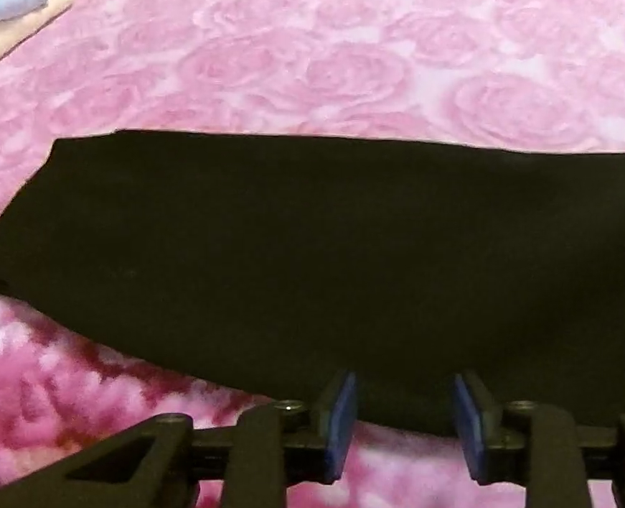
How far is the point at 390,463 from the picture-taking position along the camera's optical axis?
7.66 inches

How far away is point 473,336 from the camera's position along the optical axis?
21.6 centimetres

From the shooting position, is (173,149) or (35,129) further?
(35,129)

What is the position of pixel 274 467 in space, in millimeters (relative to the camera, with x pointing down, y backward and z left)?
(34, -81, 7)

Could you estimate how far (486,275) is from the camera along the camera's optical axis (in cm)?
23.7

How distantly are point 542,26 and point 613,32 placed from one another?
0.084m

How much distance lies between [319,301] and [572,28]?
45.5cm

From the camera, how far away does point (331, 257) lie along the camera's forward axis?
25.5 centimetres

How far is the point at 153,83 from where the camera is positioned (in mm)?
448

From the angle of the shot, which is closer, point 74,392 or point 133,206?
point 74,392

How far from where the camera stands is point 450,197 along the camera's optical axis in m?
0.278

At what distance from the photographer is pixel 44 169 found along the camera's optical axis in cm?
31.9

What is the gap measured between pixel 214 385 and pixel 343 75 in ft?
0.968

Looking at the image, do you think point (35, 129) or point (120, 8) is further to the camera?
point (120, 8)

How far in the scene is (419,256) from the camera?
251mm

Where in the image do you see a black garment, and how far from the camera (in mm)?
[417, 261], 249 mm

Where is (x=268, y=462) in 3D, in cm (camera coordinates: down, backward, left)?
(3.3, -8.3, 0.8)

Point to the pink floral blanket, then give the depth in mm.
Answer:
[381,31], 493 mm

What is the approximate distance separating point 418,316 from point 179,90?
310mm
